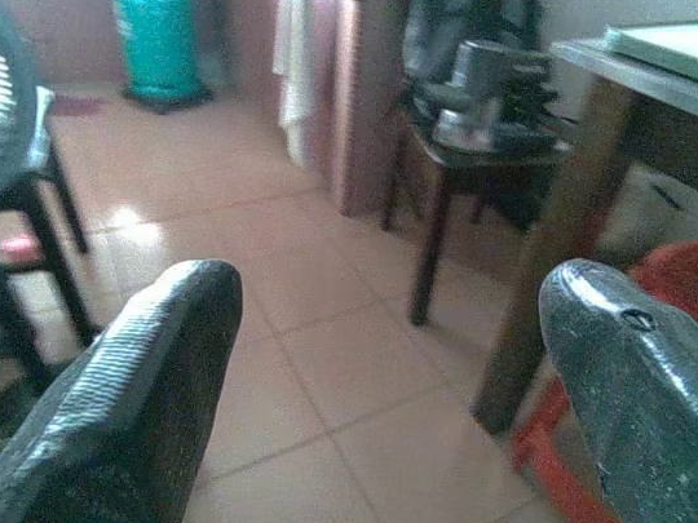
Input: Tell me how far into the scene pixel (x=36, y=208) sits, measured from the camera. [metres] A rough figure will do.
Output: approx. 0.85m
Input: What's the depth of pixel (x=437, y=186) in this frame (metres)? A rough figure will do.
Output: approx. 0.99m
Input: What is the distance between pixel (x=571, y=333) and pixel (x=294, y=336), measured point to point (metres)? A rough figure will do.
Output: approx. 1.06m
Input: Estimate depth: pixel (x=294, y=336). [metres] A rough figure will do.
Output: approx. 1.13m
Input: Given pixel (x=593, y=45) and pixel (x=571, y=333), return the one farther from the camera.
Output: pixel (x=593, y=45)
